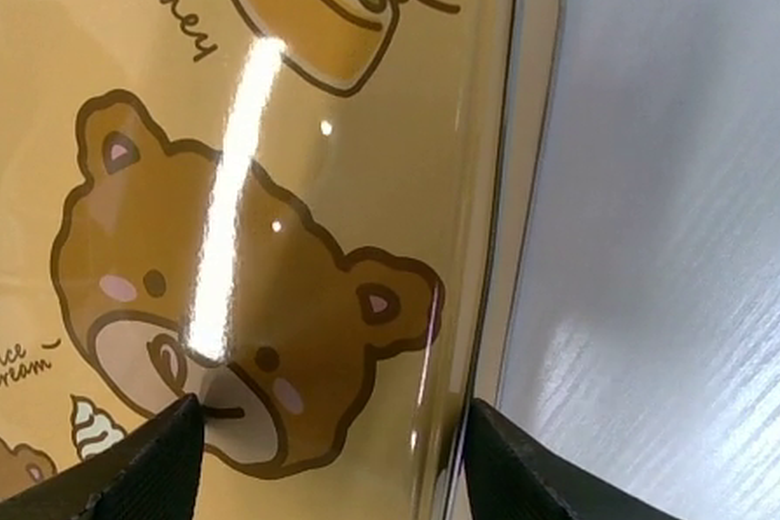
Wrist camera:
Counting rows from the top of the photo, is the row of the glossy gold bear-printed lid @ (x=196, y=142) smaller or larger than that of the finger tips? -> smaller
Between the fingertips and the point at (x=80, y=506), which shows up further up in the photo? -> the fingertips
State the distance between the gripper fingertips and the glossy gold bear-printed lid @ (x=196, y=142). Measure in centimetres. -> 6.3 centimetres
